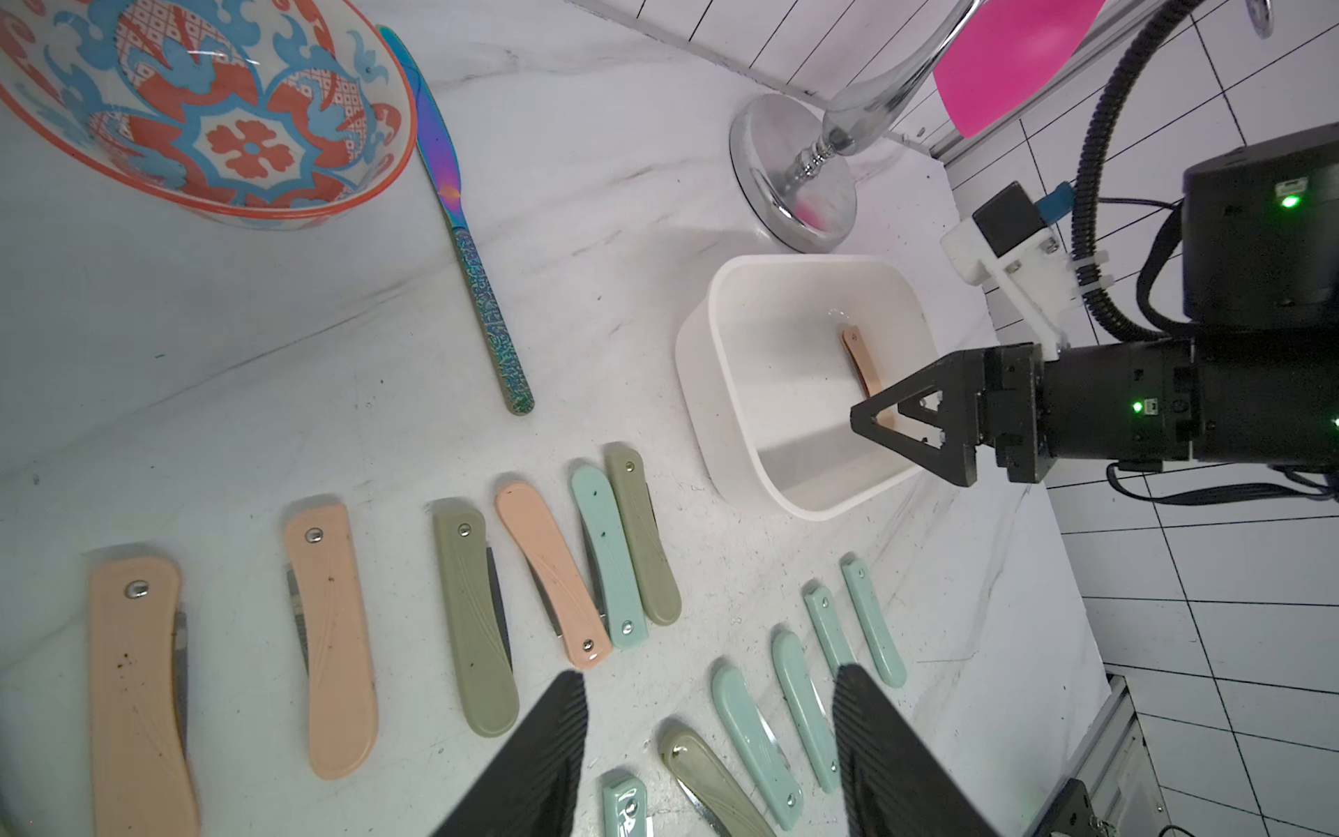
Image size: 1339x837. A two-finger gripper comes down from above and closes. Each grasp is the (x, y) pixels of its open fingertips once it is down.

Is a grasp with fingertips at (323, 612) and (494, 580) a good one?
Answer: No

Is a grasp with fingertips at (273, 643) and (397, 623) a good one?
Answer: Yes

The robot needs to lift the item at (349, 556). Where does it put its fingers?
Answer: [[264, 656], [399, 614]]

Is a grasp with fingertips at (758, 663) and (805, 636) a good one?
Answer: Yes

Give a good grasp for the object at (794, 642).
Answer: [[761, 663], [803, 641]]

